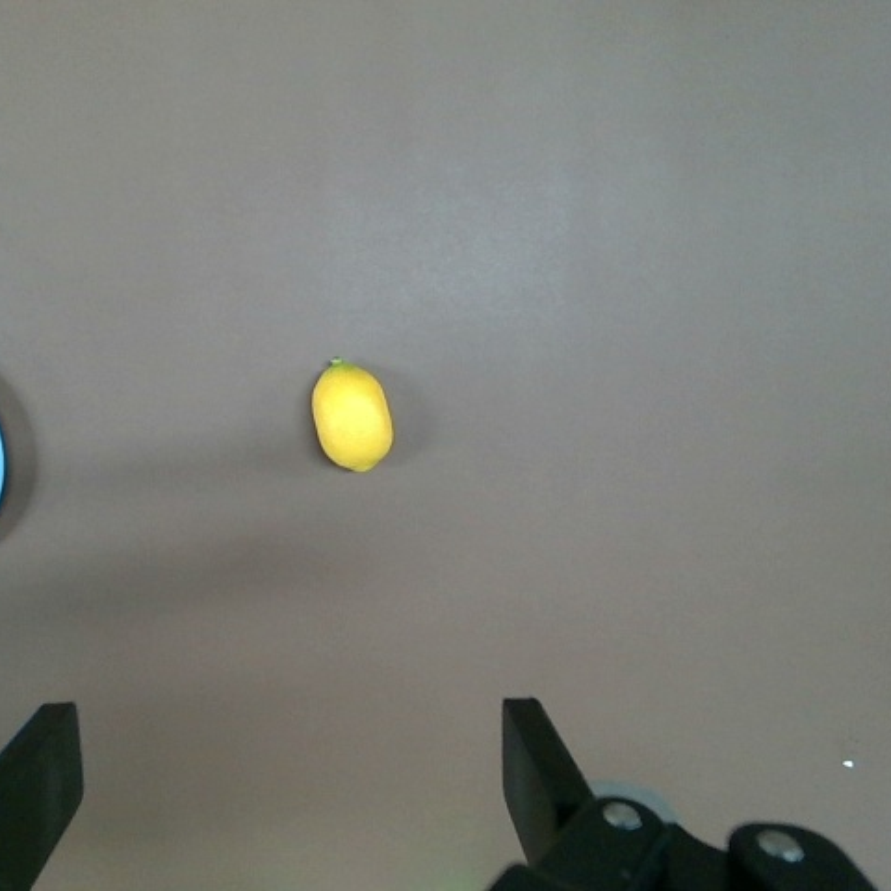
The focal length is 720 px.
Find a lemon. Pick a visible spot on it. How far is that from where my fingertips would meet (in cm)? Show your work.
Where the fingertips would meet: at (293, 710), depth ≈ 16.4 cm
Lemon: at (349, 409), depth ≈ 55.6 cm
Ahead = object depth - fingertip depth = 55.6 - 16.4 = 39.2 cm
Right of the fingertips ≈ 1.8 cm
Down from the fingertips ≈ -9.0 cm
Distance = √(ahead² + right² + down²) = √(39.2² + 1.8² + (-9.0)²) = 40.3 cm
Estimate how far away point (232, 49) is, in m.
0.569
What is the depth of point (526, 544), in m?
0.626
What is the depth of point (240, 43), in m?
0.568
